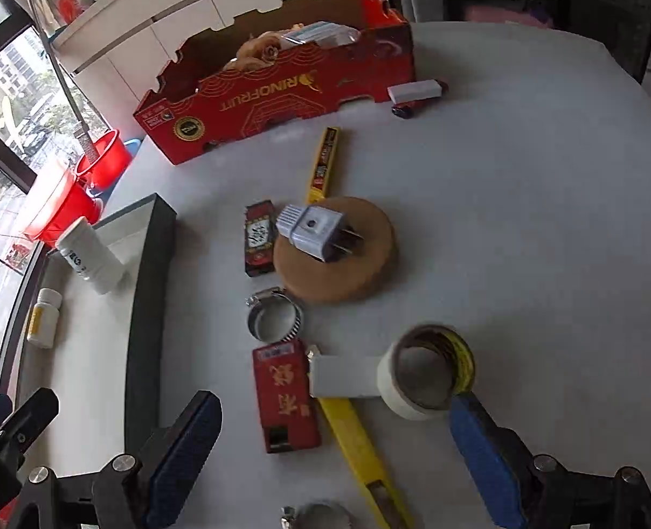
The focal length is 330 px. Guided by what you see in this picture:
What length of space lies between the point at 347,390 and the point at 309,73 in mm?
278

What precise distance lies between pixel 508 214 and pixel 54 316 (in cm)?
45.8

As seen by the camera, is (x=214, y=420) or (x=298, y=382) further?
(x=298, y=382)

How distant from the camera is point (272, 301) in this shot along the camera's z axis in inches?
8.84

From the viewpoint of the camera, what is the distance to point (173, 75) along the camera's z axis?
0.363 metres

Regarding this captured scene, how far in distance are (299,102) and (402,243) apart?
0.192 m

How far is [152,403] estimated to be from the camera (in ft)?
0.674

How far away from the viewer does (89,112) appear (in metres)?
1.282

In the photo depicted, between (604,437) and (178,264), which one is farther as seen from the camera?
(178,264)

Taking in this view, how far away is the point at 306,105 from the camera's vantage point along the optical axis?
31.6 cm

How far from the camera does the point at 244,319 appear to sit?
0.751 ft

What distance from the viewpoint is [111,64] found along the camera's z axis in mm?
1035

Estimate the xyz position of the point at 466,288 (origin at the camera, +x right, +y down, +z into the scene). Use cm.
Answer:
(9.0, 1.4, 19.8)

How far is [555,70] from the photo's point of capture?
0.979 feet

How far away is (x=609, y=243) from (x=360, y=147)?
22.5 centimetres

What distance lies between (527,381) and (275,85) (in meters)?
0.323

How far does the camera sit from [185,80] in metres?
0.392

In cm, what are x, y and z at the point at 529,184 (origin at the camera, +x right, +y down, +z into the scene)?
(16.1, -6.9, 22.5)

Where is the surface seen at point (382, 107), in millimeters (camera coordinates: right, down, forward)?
(57, -164, 313)

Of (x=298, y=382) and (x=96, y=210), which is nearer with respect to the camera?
(x=298, y=382)

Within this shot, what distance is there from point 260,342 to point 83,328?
21.1cm

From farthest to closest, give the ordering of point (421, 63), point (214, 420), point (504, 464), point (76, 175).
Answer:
point (76, 175), point (421, 63), point (214, 420), point (504, 464)

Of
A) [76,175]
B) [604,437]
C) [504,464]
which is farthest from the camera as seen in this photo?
[76,175]
